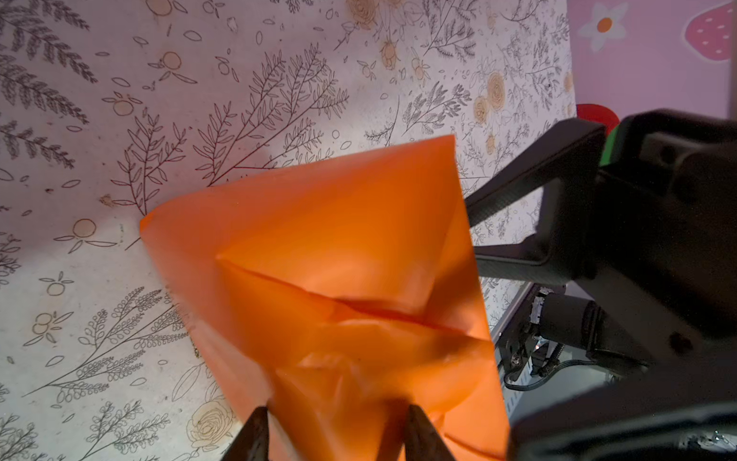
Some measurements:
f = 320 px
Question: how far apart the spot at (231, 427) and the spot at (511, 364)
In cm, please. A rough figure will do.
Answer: Roughly 37 centimetres in a straight line.

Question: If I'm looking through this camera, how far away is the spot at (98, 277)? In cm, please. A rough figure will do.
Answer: I'd say 14 centimetres.

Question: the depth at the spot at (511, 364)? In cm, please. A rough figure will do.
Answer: 43 centimetres or so.

